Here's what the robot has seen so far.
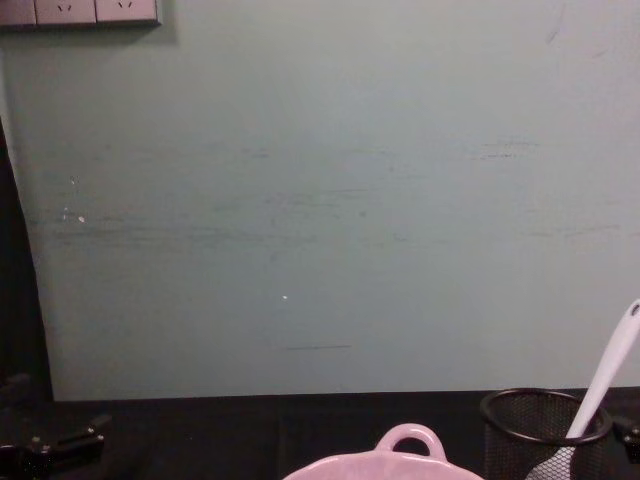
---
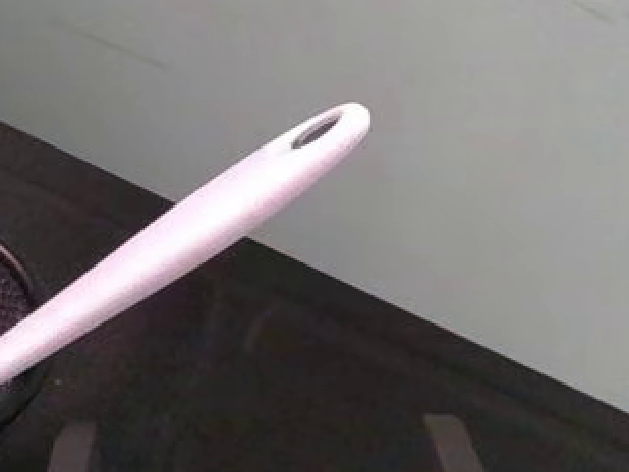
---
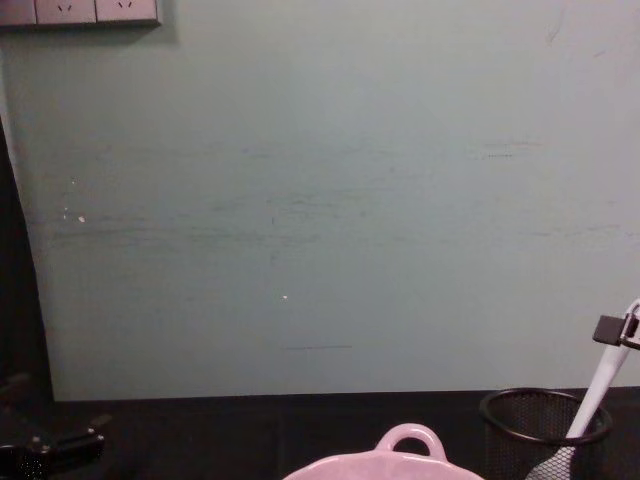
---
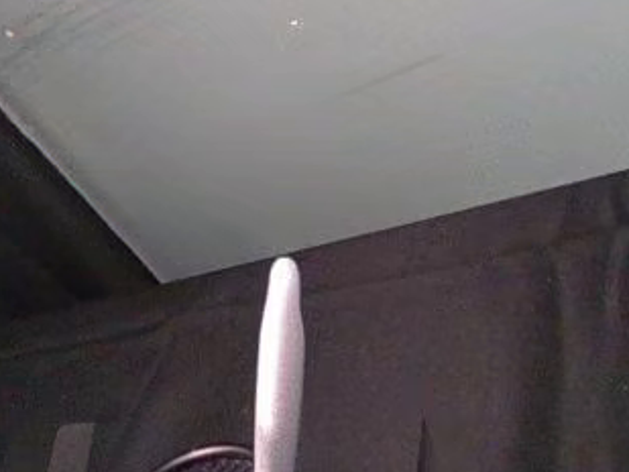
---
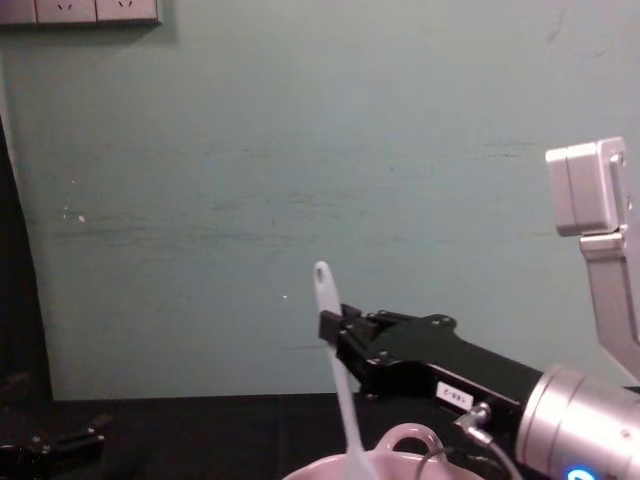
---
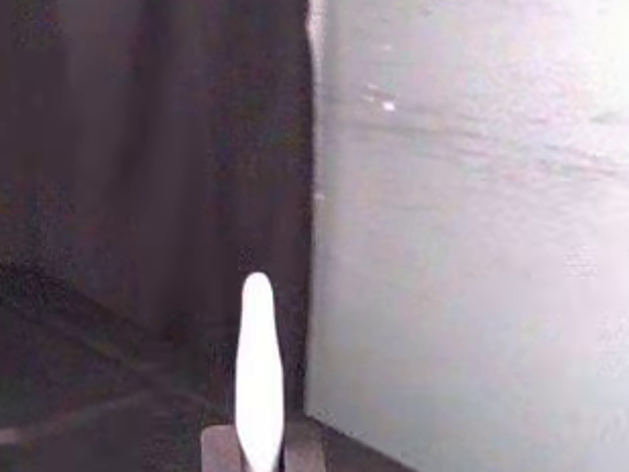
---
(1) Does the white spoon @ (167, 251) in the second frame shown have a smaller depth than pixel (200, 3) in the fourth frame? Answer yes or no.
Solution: Yes
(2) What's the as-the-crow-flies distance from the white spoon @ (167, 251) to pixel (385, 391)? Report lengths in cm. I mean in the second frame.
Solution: Approximately 24.4 centimetres
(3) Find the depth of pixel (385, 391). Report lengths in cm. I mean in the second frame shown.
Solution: Approximately 37.8 centimetres
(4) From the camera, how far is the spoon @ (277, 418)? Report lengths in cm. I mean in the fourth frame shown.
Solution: Approximately 18.4 centimetres
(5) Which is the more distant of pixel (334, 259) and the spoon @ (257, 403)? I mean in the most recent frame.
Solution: Pixel (334, 259)
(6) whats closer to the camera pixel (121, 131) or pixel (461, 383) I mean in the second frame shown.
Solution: Pixel (461, 383)
